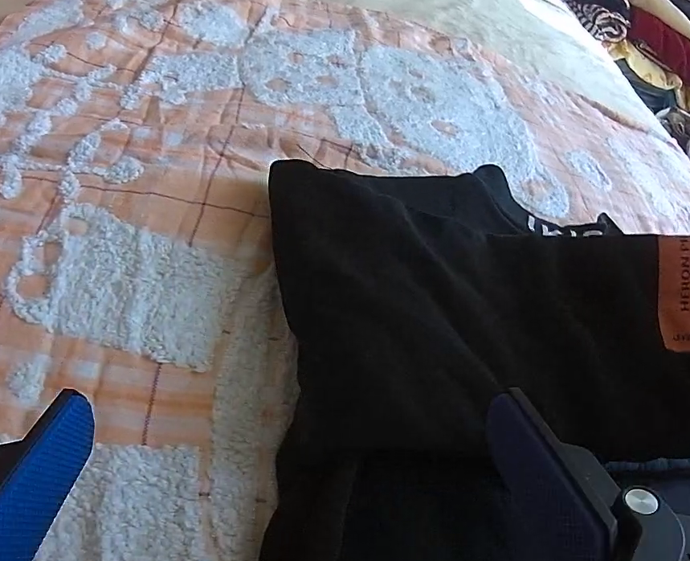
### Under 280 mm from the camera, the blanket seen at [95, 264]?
yep

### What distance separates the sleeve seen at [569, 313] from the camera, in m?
about 0.26 m

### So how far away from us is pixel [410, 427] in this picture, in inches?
about 7 in

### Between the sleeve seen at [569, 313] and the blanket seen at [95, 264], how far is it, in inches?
about 10 in

